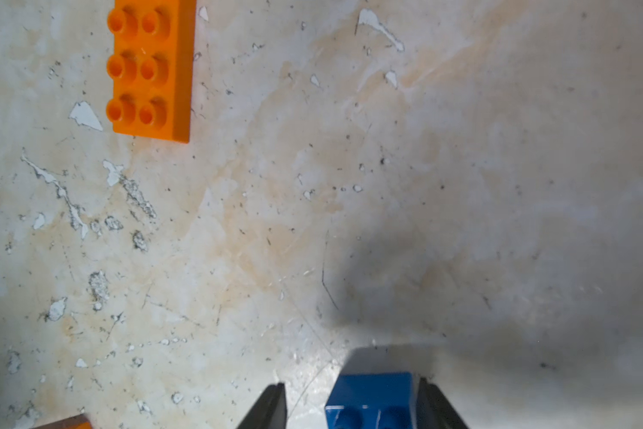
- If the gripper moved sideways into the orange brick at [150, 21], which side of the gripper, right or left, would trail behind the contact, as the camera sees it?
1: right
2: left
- 1
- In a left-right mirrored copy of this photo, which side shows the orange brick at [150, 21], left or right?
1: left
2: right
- 2
